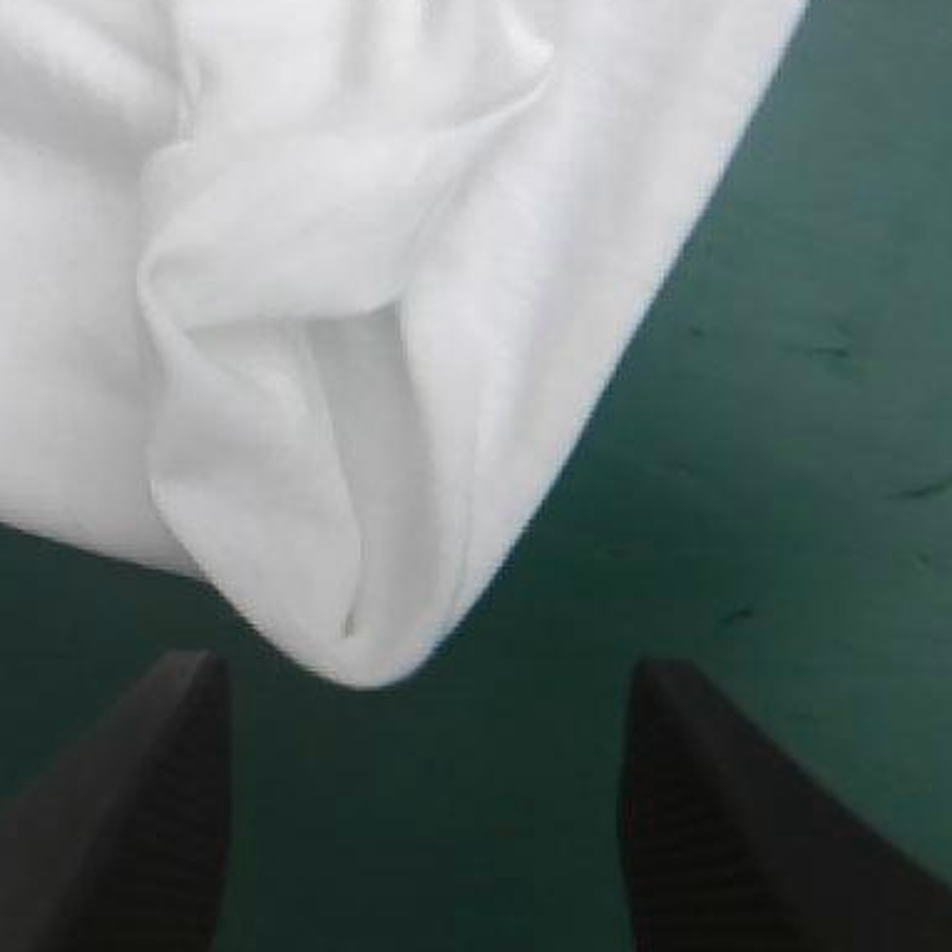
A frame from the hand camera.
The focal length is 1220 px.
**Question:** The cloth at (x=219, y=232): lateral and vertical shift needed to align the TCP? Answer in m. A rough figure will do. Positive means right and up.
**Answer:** (-0.03, +0.04)

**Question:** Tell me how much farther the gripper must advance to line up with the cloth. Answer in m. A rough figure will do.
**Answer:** 0.06

